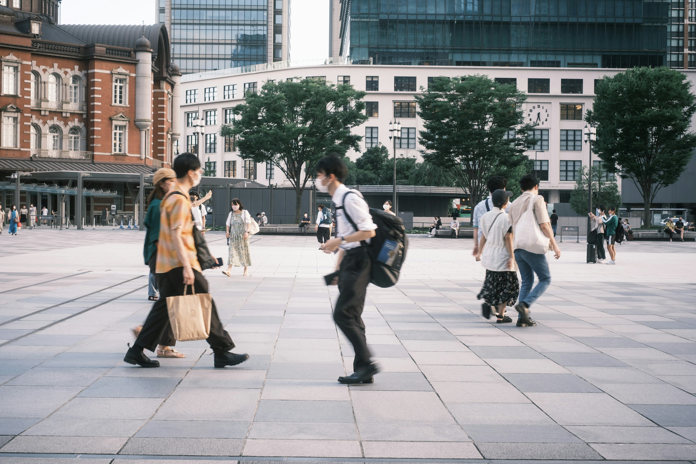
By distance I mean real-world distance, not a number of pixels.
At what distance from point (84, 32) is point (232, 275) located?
52.1 m

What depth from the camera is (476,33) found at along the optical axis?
239 feet

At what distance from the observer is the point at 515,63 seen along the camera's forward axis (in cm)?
7344

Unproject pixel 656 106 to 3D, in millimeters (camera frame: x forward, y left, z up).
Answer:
(40188, -19248, 7810)

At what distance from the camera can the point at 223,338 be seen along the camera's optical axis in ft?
16.9

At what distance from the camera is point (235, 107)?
130 feet

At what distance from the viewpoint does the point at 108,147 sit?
50656 millimetres

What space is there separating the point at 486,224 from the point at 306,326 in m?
2.51

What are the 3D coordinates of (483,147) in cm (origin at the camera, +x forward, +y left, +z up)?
(3700, -781, 484)

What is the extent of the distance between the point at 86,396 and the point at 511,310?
235 inches

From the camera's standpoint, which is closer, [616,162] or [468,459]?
[468,459]

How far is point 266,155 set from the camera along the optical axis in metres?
38.4

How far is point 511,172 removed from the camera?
160 feet

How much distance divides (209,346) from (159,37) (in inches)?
2165

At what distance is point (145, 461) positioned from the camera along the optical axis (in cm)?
316

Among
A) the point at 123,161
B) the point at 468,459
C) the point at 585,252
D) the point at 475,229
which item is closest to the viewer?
the point at 468,459

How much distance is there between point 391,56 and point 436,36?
5465 mm

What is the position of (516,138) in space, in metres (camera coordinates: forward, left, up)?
(38.97, -10.19, 5.64)

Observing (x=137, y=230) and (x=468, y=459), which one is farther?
(x=137, y=230)

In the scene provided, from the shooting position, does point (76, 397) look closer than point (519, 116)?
Yes

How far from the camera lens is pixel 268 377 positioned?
493 cm

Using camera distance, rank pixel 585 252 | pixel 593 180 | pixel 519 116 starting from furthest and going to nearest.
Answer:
pixel 593 180 → pixel 519 116 → pixel 585 252

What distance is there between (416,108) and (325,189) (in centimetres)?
7088
